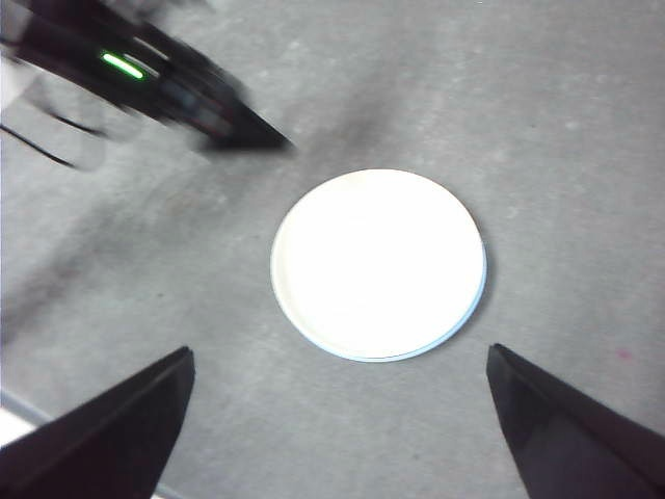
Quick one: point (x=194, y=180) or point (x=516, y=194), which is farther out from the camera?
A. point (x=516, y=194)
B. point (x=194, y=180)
B. point (x=194, y=180)
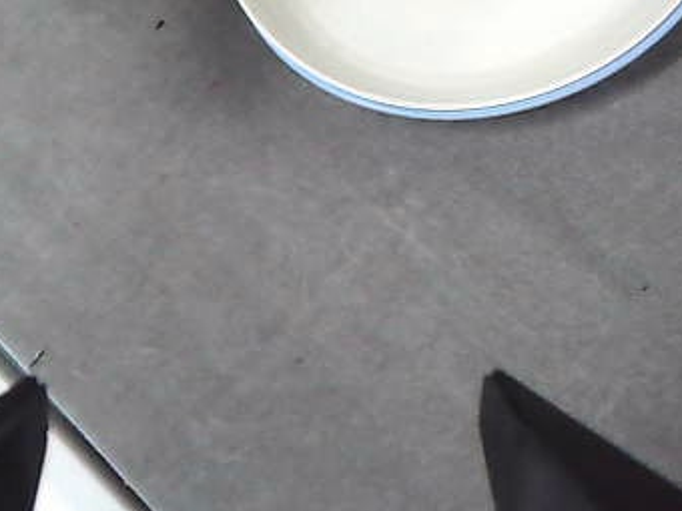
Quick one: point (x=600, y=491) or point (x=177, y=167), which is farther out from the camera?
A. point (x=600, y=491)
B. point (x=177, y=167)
B. point (x=177, y=167)
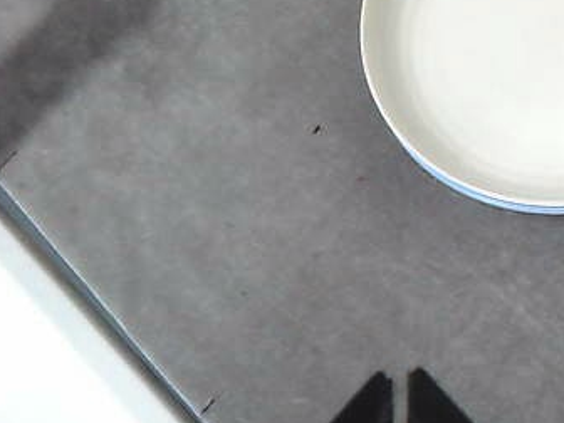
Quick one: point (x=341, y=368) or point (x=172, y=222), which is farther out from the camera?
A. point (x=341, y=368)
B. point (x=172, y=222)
B. point (x=172, y=222)
